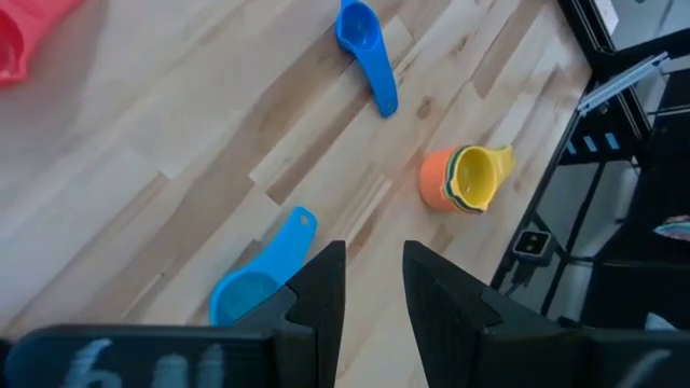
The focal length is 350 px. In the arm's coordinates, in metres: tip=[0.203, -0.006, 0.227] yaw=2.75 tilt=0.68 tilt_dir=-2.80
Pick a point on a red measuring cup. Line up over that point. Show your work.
Red measuring cup: at (29, 16)
Where the gripper would land: (222, 237)
Gap right in the image: about -0.135 m
Gap up in the image: about 0.152 m
Image right, in the arm's axes = (cos(yaw), sin(yaw)) = (cos(2.75), sin(2.75)) = (-0.924, 0.382)
Image up, in the arm's axes = (-sin(yaw), cos(yaw)) = (-0.382, -0.924)
Move = gap right * image right + gap up * image up = -0.135 * (-0.924, 0.382) + 0.152 * (-0.382, -0.924) = (0.067, -0.192) m
New position = tip + move = (0.203, -0.006) + (0.067, -0.192) = (0.270, -0.198) m
Length of the move = sqrt(0.067^2 + (-0.192)^2) = 0.203 m
Lined up already (within 0.02 m)? 0.203 >= 0.02, so no
